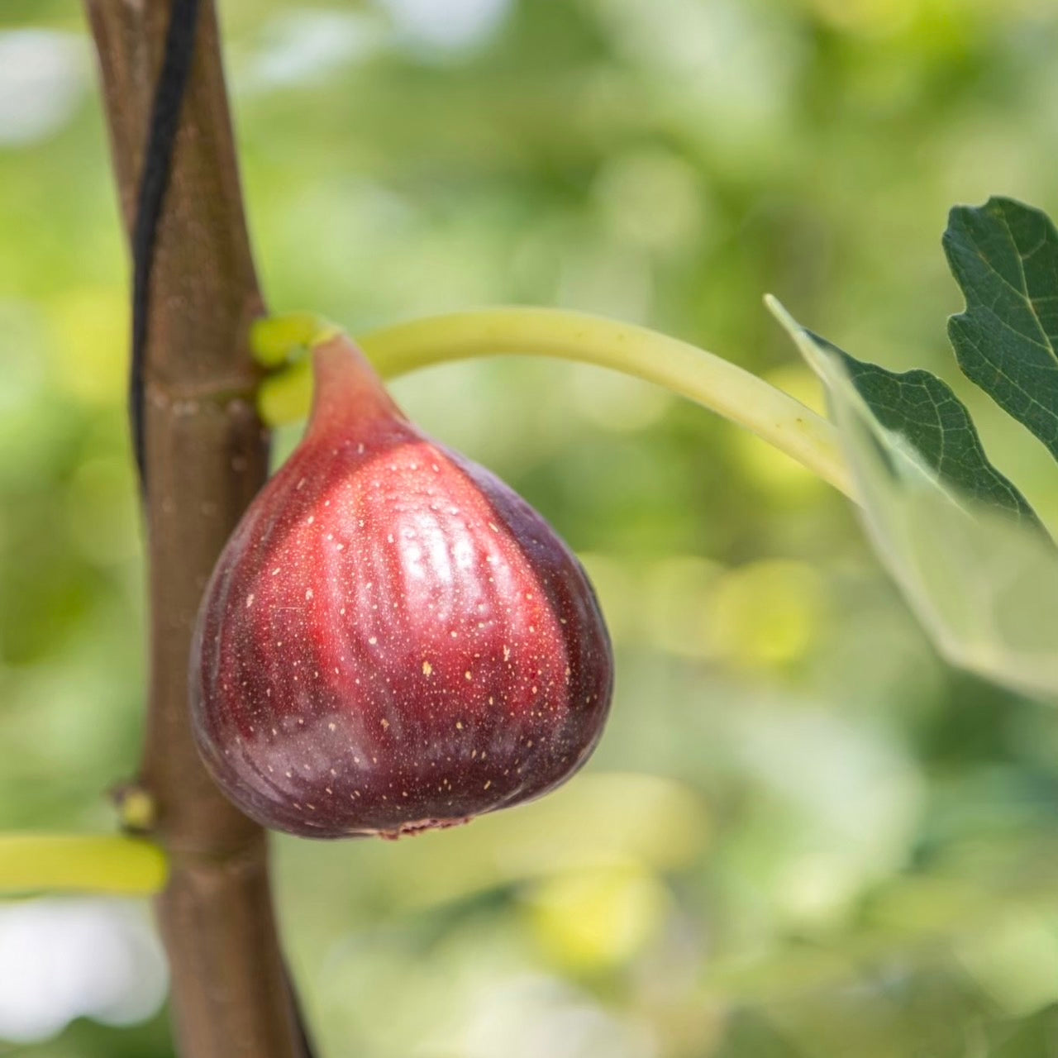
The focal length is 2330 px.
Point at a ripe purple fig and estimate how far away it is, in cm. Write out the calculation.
Pixel: (393, 631)
Endpoints: (331, 340), (431, 826)
Span in the image = √((431 - 331)² + (826 - 340)²) = 496 px
Physical span ≈ 5.9 cm
Distance = focal length × physical span / span in the image = 2330 × 5.9 / 496 = 27.7 cm
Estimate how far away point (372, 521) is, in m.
0.278
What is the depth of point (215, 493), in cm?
31.8
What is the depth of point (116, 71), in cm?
31.4
